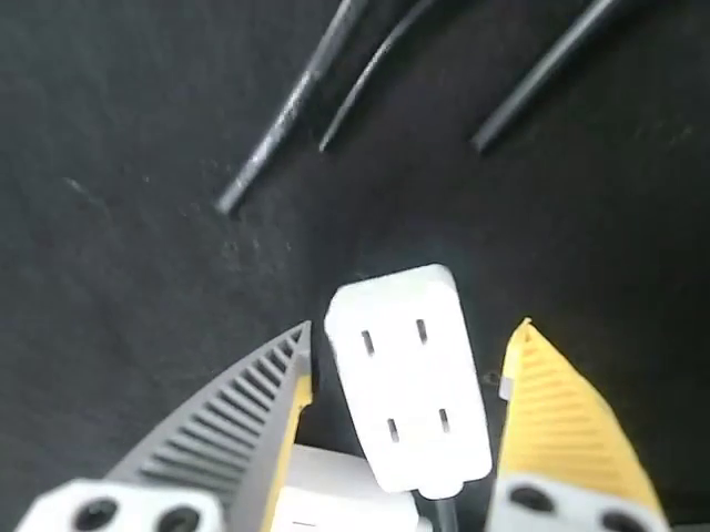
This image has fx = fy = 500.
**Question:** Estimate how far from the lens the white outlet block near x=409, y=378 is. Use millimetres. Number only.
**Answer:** 106

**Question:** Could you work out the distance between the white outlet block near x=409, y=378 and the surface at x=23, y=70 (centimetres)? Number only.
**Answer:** 10.8

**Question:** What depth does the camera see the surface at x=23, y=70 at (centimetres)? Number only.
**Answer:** 11.2

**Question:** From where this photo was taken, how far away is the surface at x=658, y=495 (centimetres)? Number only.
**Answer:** 13.3

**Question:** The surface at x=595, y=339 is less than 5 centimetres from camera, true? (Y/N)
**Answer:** N

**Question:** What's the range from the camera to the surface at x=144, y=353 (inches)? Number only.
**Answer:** 5.1

